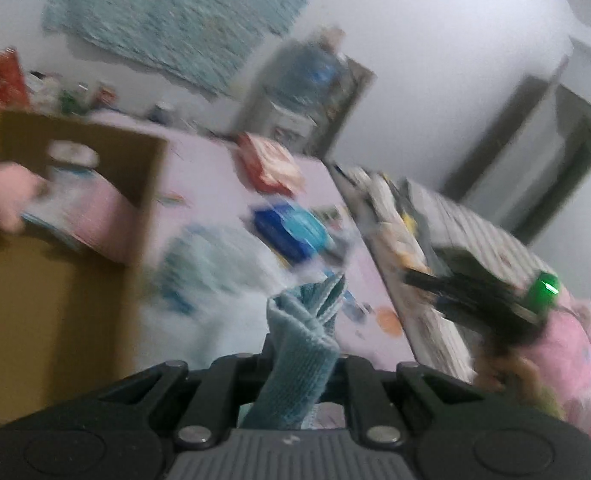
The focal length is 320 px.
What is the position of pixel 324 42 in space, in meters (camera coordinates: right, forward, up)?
(0.154, 1.463, 1.050)

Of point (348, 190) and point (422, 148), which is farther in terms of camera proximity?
point (422, 148)

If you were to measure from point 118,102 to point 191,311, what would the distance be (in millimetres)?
1797

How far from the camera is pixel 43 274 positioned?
0.272 metres

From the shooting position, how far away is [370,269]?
59.2cm

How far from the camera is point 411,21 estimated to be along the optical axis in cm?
159.3

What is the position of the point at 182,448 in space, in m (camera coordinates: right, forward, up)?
(-0.024, 0.054, -0.043)

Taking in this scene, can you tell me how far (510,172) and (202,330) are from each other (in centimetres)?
327.3

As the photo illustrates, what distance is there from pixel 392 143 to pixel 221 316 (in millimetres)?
2284

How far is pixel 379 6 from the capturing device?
4.910ft

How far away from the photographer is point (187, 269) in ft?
0.862

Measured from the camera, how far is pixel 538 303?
28.2cm

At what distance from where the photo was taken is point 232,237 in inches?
12.70

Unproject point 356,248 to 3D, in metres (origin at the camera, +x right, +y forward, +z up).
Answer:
(0.119, 0.623, -0.016)

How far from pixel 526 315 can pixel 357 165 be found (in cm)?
210.6

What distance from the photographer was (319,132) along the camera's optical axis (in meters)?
1.880

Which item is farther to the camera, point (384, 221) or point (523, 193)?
point (523, 193)

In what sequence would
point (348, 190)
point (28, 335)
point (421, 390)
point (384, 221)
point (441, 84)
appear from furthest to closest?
1. point (441, 84)
2. point (348, 190)
3. point (384, 221)
4. point (28, 335)
5. point (421, 390)

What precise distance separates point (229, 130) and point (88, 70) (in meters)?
0.959

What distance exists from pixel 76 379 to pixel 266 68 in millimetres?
1821

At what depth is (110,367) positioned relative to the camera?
0.813 feet

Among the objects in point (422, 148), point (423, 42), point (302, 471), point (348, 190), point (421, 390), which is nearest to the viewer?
point (302, 471)

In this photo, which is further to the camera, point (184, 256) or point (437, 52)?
point (437, 52)
